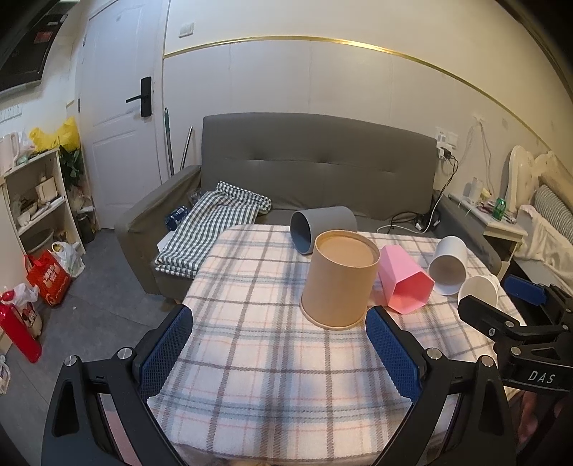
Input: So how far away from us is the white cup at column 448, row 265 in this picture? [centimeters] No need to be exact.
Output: 29 cm
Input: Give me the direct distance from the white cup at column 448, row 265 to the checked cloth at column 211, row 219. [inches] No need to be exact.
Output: 29 in
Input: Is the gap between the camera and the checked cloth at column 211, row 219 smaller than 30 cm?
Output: no
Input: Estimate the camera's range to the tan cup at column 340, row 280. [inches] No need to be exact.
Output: 8 in
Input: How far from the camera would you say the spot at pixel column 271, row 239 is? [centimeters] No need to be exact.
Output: 40 cm
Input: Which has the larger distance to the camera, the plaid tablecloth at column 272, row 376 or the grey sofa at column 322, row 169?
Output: the grey sofa
